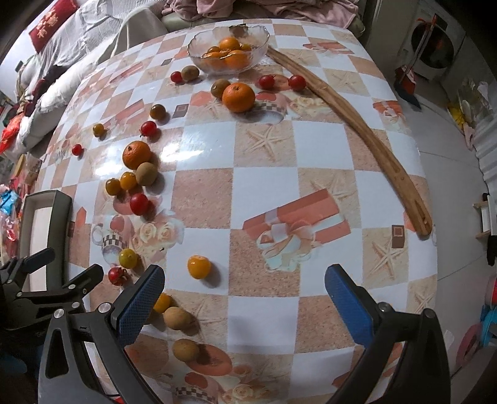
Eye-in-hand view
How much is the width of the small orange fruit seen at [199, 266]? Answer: Something like 2.3 centimetres.
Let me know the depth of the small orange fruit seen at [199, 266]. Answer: The depth is 15.9 centimetres.
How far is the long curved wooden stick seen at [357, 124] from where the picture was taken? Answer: I'd estimate 18.0 centimetres.
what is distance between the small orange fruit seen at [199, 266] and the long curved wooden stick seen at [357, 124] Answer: 23.1 centimetres or so.
